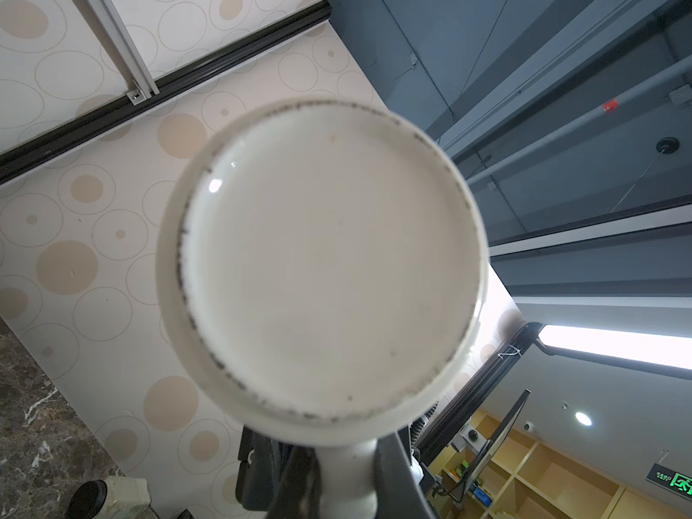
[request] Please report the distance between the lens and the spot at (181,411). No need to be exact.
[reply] 2 feet
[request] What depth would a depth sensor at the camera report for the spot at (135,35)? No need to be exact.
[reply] 2 feet
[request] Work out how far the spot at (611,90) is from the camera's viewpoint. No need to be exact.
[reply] 6 feet
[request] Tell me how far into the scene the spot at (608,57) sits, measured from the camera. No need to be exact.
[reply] 6 feet
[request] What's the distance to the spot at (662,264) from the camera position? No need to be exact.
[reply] 7 feet
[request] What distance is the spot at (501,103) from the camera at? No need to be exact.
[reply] 7 feet
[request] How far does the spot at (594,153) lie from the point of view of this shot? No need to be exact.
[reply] 7 feet
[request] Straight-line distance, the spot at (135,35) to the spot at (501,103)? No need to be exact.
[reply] 8 feet
